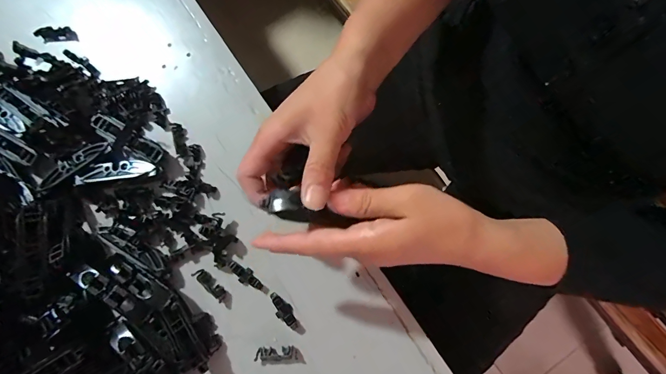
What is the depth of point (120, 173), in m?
0.327
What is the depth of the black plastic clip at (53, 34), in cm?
36.8
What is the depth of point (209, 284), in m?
0.317
